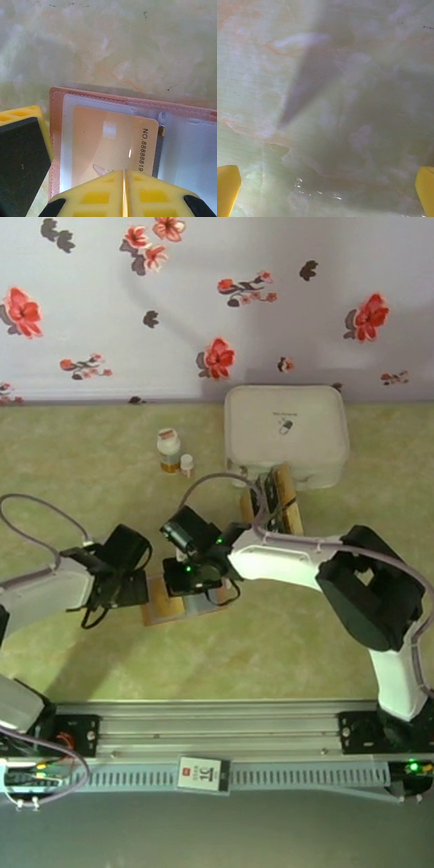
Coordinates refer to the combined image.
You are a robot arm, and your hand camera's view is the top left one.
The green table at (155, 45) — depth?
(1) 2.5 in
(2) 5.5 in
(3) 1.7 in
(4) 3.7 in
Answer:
4
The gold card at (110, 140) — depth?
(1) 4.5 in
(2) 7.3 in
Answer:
1
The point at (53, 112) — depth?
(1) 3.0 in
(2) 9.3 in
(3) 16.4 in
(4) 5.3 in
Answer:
4
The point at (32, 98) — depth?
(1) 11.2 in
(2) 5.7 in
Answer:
2
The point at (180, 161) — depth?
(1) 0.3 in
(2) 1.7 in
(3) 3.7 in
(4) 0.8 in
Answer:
3
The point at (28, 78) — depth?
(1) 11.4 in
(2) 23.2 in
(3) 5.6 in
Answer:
3
